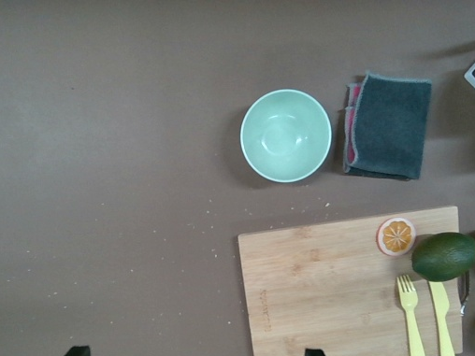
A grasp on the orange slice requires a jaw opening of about 6 cm.
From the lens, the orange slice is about 53 cm away.
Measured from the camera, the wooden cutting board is 55 cm away.
